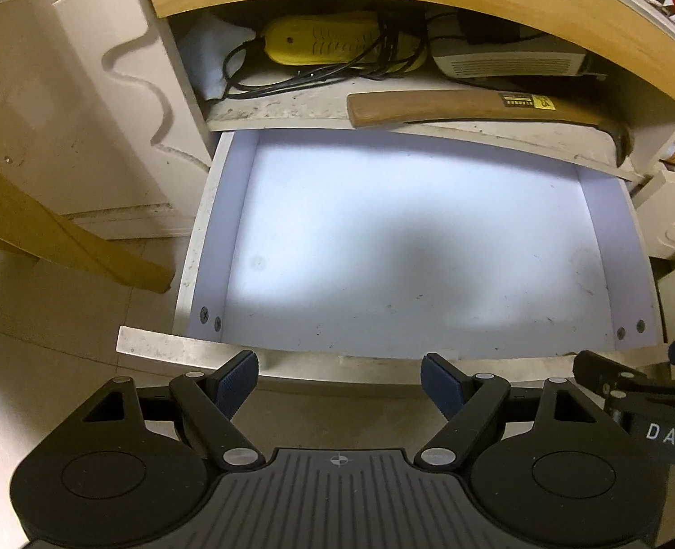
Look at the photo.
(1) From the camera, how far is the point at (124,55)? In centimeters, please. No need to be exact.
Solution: 16
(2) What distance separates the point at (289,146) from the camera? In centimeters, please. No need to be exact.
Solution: 35
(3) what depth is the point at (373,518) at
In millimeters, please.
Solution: 44
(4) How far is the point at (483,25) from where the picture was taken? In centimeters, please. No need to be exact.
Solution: 22
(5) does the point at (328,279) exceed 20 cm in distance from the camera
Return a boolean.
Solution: true
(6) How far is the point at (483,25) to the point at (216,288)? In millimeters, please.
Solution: 329
